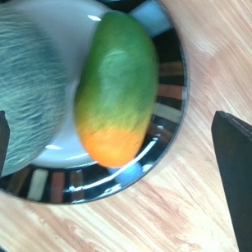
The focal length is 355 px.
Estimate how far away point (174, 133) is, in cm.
31.4
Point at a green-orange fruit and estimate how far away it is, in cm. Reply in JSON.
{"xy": [119, 88], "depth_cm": 24.7}
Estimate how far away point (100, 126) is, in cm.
25.1
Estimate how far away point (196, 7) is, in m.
0.302
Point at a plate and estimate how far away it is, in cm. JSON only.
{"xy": [169, 47], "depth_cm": 29.0}
